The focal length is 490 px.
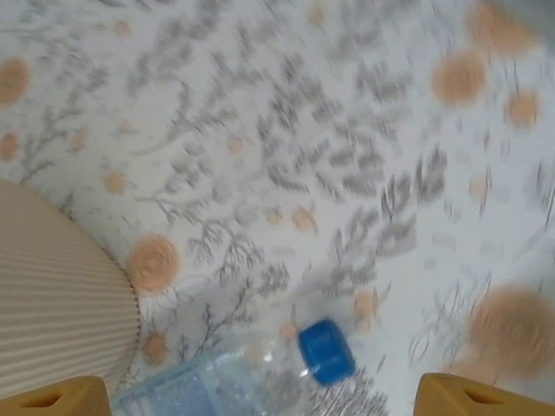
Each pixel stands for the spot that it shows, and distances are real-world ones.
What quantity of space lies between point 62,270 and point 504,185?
0.25m

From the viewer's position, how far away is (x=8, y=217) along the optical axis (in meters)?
0.26

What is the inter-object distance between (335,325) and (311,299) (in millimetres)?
33

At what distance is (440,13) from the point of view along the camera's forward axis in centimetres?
29.4

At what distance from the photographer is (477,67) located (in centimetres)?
28.3

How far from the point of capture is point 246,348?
297 millimetres

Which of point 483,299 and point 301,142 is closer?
point 483,299

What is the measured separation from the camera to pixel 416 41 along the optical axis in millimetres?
296

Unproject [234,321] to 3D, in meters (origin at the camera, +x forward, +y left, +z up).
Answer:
(0.301, 0.027, -0.070)

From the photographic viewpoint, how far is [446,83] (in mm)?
287

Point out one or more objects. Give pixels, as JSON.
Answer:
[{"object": "clear blue-capped bottle", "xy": [221, 402]}]

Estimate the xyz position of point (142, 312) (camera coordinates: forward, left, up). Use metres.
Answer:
(0.321, 0.090, -0.070)

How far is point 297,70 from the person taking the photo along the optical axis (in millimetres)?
315

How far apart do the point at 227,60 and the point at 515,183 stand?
0.19 metres

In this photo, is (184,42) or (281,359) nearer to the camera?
(281,359)

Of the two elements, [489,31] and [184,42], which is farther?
[184,42]

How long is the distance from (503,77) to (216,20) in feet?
0.61

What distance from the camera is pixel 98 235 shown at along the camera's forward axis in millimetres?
340
